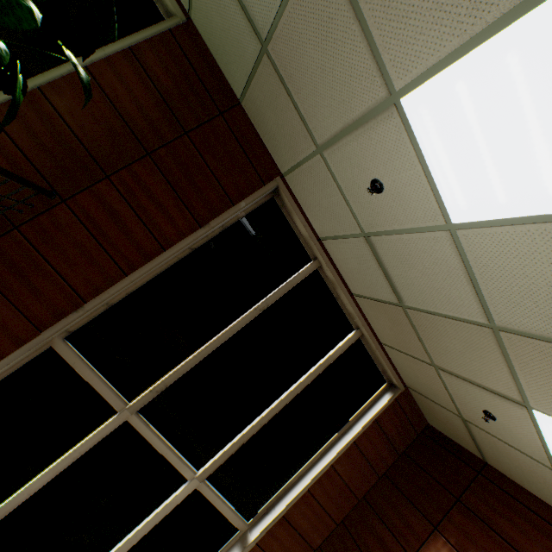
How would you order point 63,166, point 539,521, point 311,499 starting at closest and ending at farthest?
1. point 63,166
2. point 539,521
3. point 311,499

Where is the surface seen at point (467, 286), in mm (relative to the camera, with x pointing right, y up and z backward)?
(1597, -90, -2307)

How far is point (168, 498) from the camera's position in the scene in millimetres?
3676

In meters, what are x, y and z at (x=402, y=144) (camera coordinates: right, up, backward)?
(0.91, 0.94, -1.98)

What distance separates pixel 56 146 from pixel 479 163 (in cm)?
371

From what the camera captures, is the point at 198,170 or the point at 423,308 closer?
the point at 423,308

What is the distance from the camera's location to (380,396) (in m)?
4.74

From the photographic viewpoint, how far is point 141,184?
3109 millimetres

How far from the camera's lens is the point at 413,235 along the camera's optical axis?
2432mm

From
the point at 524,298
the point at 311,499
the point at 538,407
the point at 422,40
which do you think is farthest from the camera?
the point at 311,499

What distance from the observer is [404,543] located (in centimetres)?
384

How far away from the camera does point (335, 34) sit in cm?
187

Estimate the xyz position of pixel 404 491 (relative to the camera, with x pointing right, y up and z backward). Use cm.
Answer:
(202, -340, -436)

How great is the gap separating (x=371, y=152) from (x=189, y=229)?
2166 millimetres

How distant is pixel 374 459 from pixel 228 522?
8.12 feet

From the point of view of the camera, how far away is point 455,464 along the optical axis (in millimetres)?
4273

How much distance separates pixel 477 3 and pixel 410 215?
4.29ft

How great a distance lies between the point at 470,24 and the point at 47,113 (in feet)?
11.7

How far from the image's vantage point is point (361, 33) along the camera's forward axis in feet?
5.67

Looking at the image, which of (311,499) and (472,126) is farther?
(311,499)

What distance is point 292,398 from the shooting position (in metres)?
4.14

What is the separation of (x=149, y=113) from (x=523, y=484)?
650 centimetres
